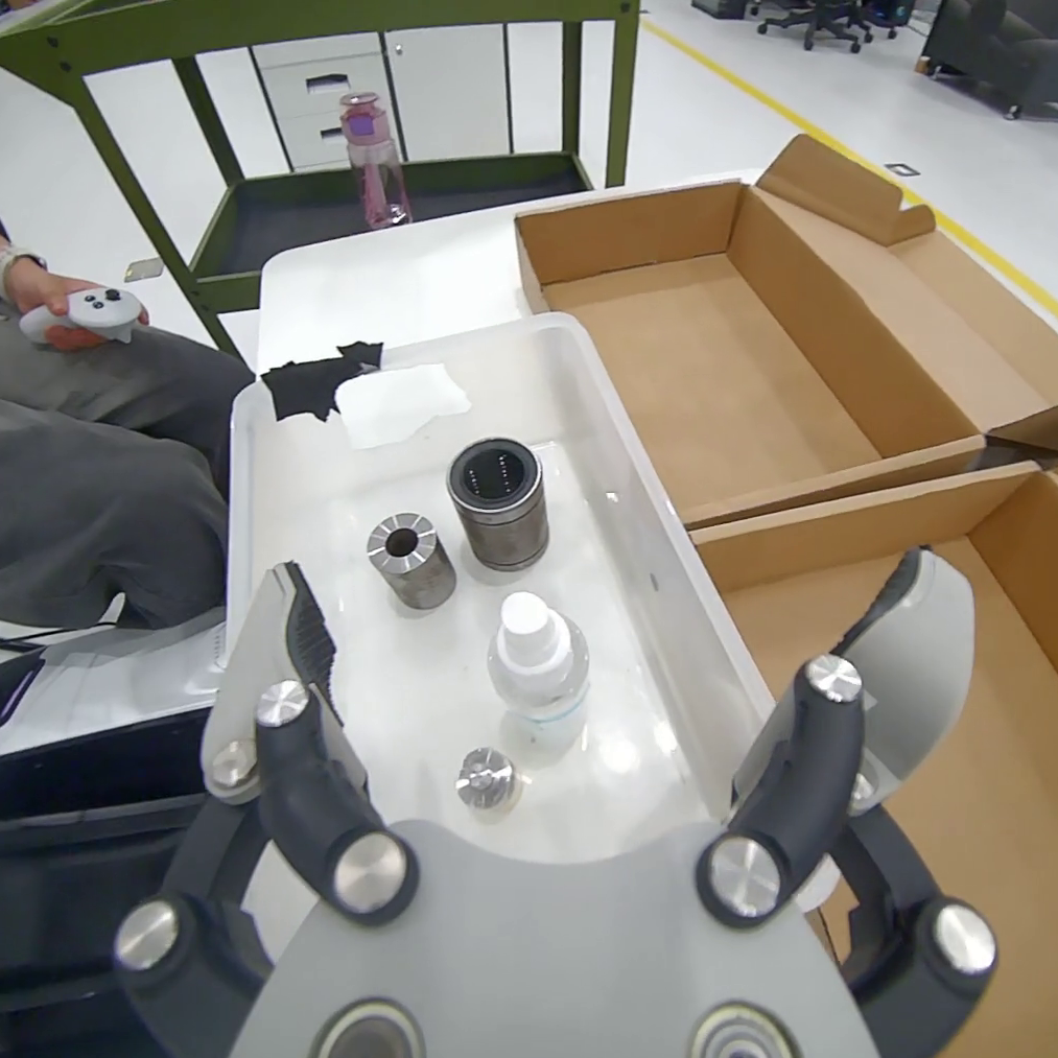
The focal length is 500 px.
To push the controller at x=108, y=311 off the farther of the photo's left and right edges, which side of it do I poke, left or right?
Left
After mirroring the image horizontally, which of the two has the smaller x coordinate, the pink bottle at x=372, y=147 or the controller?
The pink bottle
